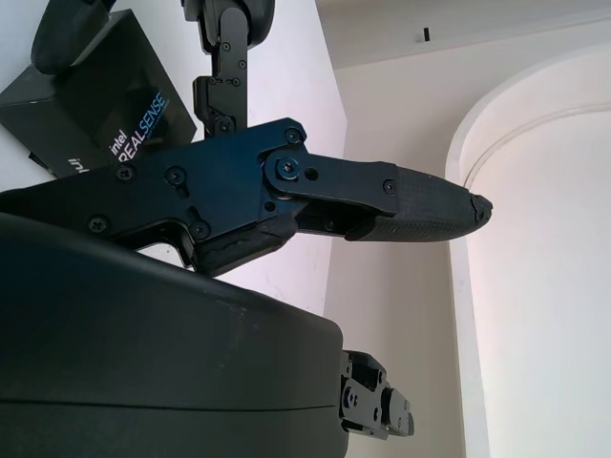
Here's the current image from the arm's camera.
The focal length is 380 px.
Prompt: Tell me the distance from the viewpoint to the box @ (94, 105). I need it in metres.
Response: 0.20 m

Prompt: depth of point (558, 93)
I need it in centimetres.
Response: 72 cm

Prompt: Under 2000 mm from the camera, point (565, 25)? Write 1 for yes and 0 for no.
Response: 1

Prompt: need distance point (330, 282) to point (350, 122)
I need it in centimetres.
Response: 42 cm

